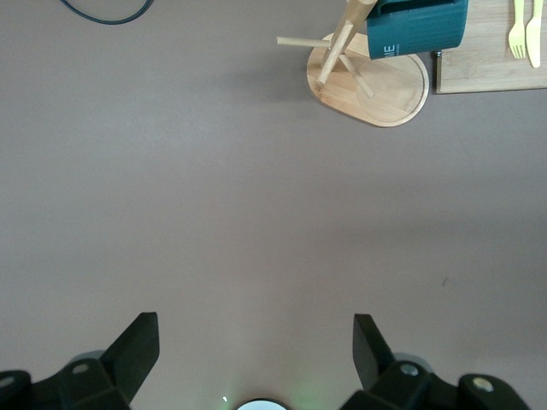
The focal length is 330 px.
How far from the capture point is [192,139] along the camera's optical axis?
0.61m

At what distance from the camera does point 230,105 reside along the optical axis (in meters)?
0.60

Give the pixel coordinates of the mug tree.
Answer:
(369, 75)

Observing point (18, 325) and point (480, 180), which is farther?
point (18, 325)

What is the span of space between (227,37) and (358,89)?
249mm

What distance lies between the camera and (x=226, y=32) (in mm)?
581

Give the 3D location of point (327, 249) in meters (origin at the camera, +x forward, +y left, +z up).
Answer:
(0.647, -0.100, -0.080)

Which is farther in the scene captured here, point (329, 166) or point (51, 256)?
point (51, 256)

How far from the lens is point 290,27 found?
1.894ft

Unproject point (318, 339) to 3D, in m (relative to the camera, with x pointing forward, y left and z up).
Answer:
(0.682, -0.087, -0.270)

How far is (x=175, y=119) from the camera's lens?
0.61 m

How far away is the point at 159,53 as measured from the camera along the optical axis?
589 millimetres

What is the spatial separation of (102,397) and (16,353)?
83.9 cm

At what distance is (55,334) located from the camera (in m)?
0.69

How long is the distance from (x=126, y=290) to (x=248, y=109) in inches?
17.16

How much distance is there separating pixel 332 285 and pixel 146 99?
0.50 meters

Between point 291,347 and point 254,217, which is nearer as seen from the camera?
point 254,217

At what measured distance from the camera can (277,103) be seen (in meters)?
0.60
